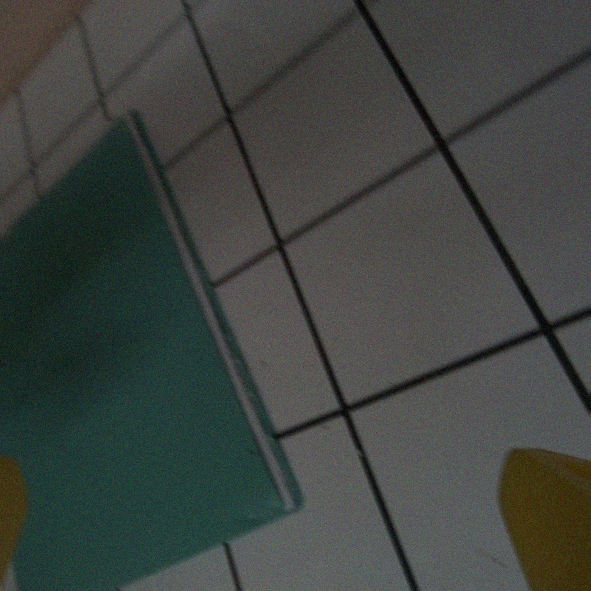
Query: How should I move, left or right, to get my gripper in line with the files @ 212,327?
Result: Left, that's it.
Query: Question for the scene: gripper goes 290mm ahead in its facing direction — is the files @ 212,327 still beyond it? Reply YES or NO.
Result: NO
